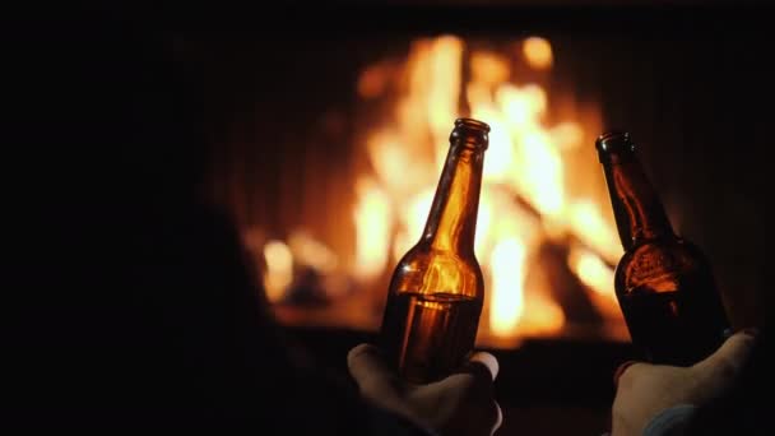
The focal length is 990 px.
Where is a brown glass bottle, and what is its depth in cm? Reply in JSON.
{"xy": [440, 272], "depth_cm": 67.6}
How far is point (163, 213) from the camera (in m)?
0.41
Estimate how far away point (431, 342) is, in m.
0.64
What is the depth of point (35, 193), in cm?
39.7
